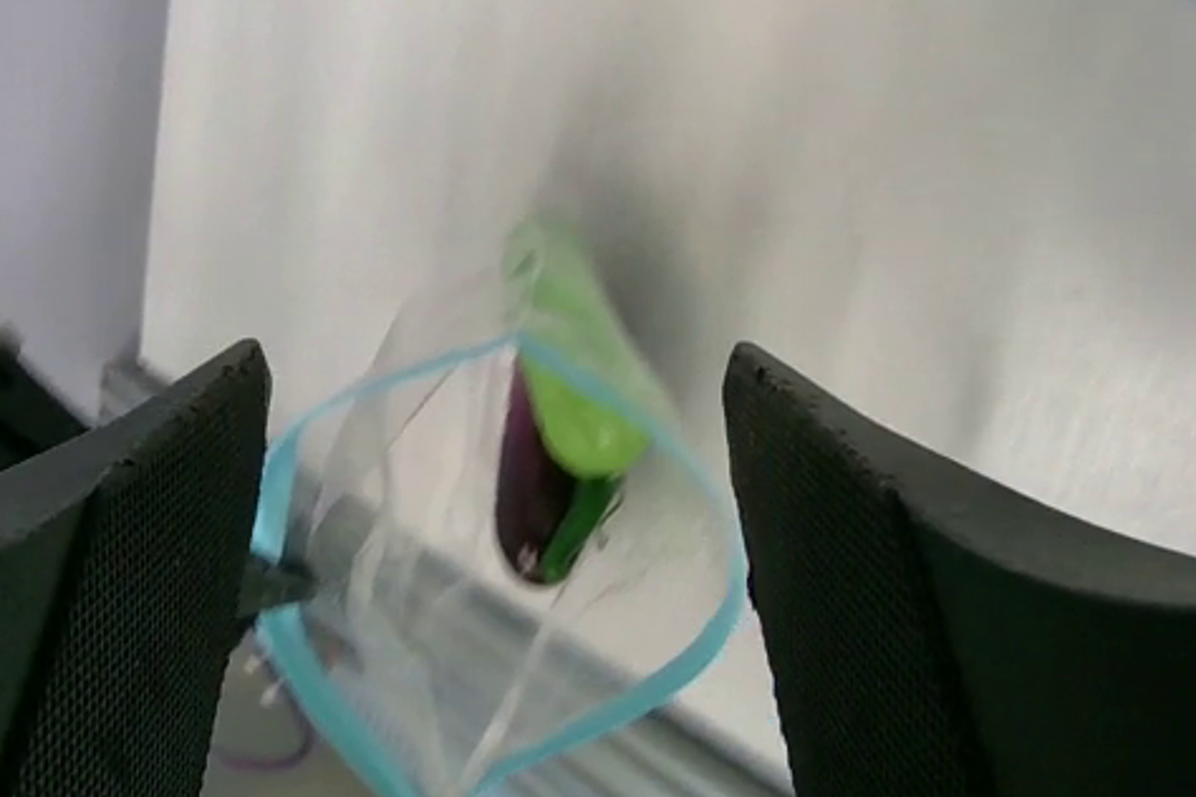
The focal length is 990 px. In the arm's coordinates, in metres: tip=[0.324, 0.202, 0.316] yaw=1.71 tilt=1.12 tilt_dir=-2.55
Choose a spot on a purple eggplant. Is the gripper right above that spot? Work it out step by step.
Purple eggplant: pixel (531, 460)
Going straight down, the gripper lands at: (1025, 373)
Gap right in the image: about -0.193 m
Gap up in the image: about -0.040 m
Image right, in the arm's axes = (cos(yaw), sin(yaw)) = (cos(1.71), sin(1.71)) = (-0.139, 0.990)
Image up, in the arm's axes = (-sin(yaw), cos(yaw)) = (-0.990, -0.139)
Move = gap right * image right + gap up * image up = -0.193 * (-0.139, 0.990) + (-0.040) * (-0.990, -0.139) = (0.066, -0.186) m
Target = tip + move = (0.324, 0.202) + (0.066, -0.186) = (0.390, 0.016) m
Length of the move = sqrt(0.066^2 + (-0.186)^2) = 0.197 m
Lined up (within 0.02 m)? 0.197 >= 0.02, so no
